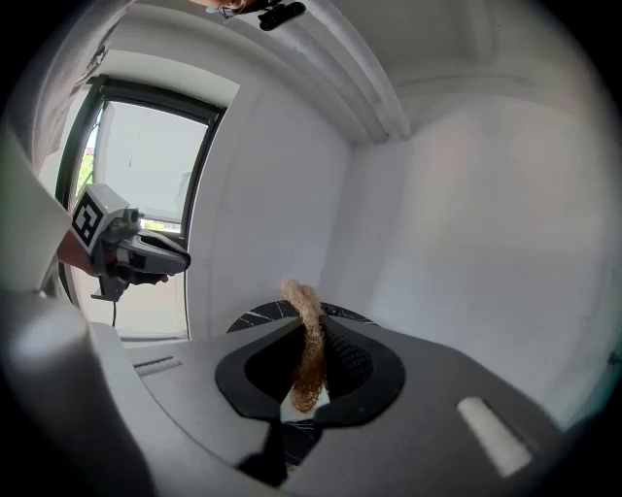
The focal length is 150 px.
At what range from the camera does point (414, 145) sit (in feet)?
2.855

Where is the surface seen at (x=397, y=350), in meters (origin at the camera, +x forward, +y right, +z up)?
(0.054, 0.039, -0.049)

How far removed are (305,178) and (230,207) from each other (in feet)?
1.855

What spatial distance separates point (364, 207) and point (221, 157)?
1.053 m

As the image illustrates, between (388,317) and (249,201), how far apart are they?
1168mm

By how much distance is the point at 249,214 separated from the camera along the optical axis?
78.9 centimetres

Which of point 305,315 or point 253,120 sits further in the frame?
point 253,120

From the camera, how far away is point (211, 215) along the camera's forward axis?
640mm

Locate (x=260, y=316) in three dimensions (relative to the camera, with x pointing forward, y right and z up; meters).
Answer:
(0.636, -0.241, -0.337)

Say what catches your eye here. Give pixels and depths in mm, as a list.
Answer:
- scrubber (308, 339): 93 mm

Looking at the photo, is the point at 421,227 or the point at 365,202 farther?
the point at 365,202

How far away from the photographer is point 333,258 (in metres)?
1.307

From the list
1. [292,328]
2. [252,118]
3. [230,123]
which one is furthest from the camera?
[252,118]

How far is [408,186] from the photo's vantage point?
2.963ft

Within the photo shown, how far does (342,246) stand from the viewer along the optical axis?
1.255 meters

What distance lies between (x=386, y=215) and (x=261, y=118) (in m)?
1.049

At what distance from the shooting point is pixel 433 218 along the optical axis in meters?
0.770

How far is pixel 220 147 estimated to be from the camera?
57.7 cm
